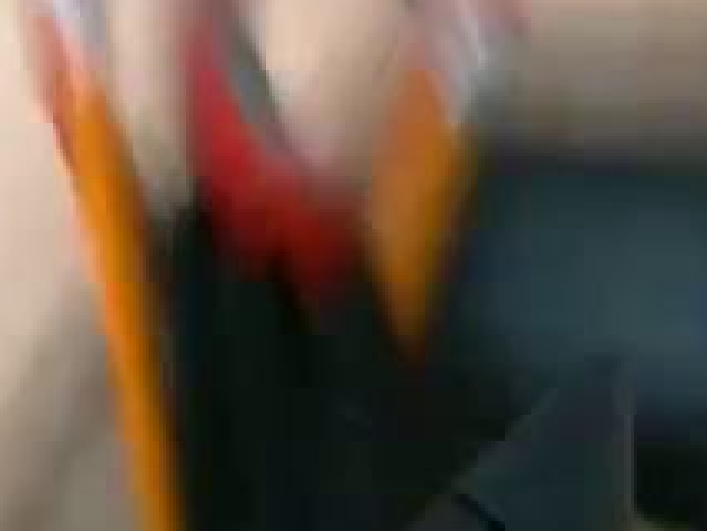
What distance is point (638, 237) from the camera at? 29.1 cm
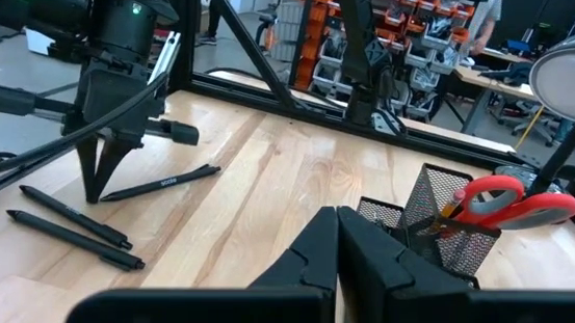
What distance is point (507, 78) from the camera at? 213.8 cm
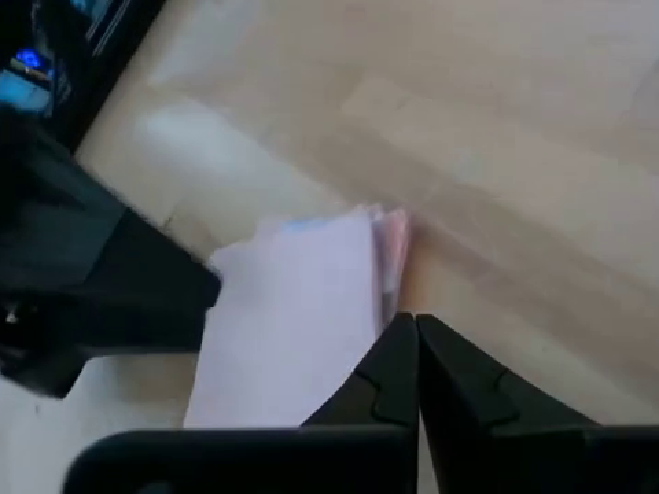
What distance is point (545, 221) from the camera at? 10.3 cm
